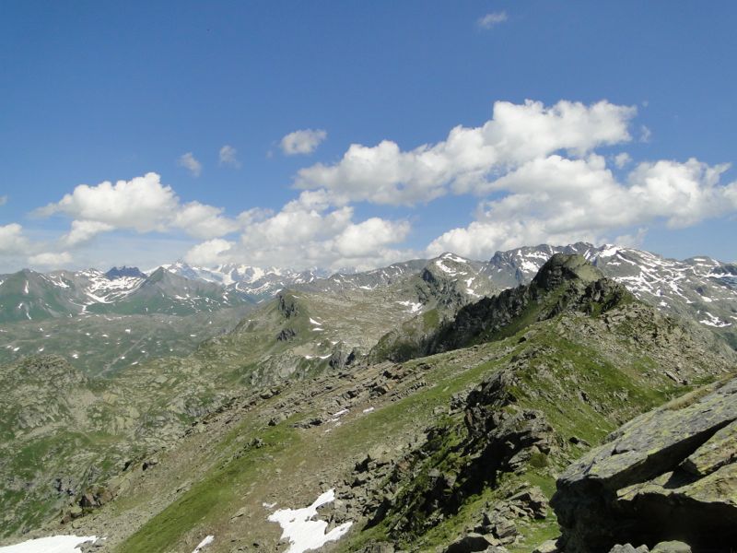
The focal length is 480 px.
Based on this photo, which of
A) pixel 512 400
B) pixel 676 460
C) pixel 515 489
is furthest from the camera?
pixel 512 400

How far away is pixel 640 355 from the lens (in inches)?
2731

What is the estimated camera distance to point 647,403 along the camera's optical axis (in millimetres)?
55469

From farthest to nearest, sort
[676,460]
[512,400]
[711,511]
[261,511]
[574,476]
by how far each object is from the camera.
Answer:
[261,511] → [512,400] → [574,476] → [676,460] → [711,511]

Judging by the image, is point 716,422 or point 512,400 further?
point 512,400

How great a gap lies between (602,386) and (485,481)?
29.0m

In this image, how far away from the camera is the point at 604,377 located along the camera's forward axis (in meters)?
57.9

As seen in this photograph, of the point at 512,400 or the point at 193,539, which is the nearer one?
the point at 512,400

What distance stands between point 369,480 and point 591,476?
42.1 metres

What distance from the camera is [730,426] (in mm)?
15445

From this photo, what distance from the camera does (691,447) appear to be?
1638cm

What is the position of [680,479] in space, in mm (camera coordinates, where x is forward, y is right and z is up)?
(15375, 9984, -6504)

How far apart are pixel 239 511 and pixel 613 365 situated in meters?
54.4

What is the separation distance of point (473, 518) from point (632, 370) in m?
45.2

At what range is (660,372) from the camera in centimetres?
6575

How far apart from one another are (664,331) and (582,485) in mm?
69260

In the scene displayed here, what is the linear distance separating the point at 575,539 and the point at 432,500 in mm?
20332

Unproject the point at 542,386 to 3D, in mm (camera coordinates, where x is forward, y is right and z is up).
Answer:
(48594, 17573, -11140)

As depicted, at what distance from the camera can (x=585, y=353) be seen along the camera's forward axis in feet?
207

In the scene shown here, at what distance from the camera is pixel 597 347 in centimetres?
6731

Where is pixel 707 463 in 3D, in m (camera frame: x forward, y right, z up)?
(14.68, 10.38, -5.70)

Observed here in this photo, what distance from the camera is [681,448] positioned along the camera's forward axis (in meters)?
16.4

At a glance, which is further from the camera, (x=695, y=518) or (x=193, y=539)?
(x=193, y=539)
